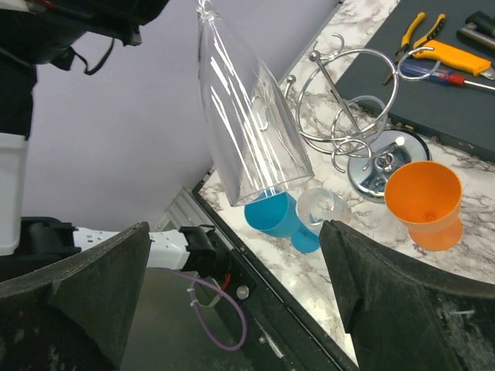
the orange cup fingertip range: 366 millimeters.
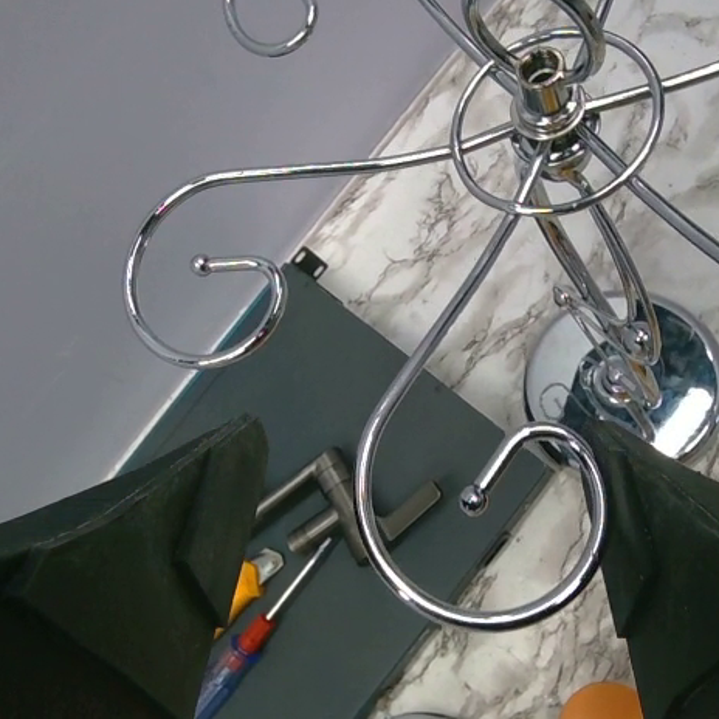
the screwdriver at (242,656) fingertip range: 362 millimeters.
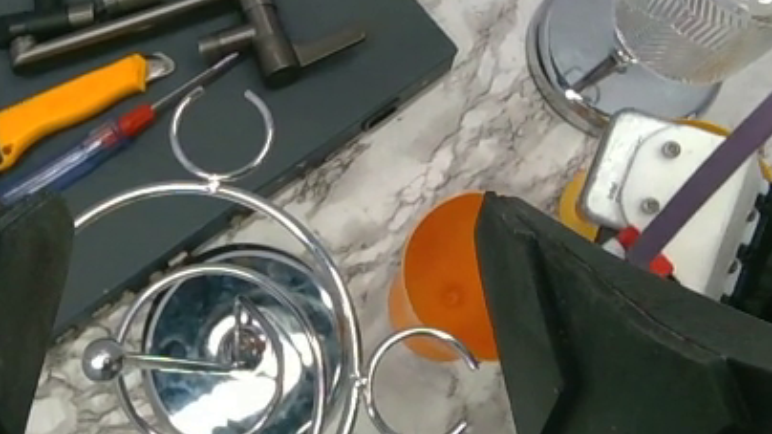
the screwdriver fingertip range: 393 millimeters.
